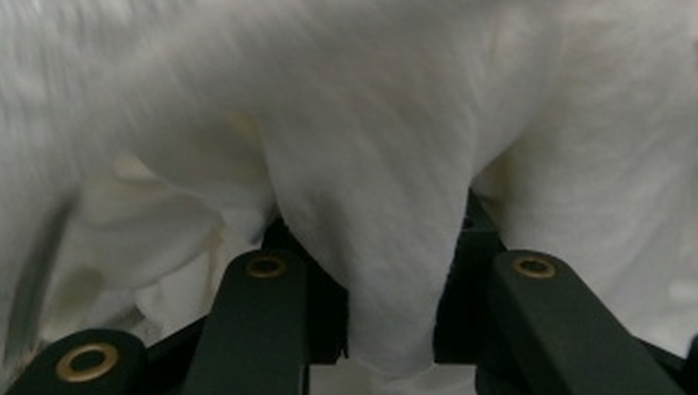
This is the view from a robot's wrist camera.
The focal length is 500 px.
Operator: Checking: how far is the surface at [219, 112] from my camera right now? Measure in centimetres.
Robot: Roughly 9.1 centimetres.
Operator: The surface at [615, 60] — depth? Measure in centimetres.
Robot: Depth: 11.4 centimetres.
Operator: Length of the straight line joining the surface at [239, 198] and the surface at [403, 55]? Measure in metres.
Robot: The distance is about 0.042 metres.
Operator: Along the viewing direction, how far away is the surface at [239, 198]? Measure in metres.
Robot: I'd estimate 0.099 metres.
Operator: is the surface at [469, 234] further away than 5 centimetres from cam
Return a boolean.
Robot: True
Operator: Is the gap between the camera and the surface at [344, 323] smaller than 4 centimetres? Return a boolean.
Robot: False
